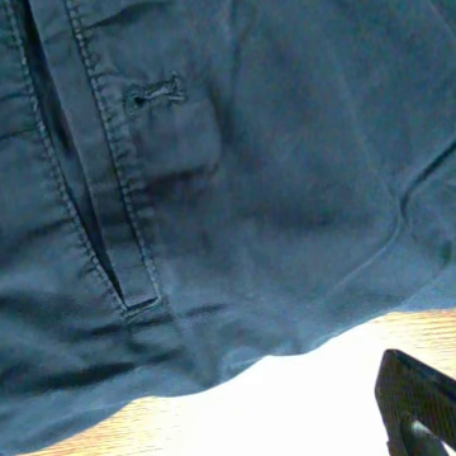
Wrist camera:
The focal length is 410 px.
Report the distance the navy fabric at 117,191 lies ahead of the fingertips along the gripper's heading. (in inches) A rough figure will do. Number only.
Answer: 3
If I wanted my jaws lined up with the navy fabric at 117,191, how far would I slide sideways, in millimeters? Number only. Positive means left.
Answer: 23
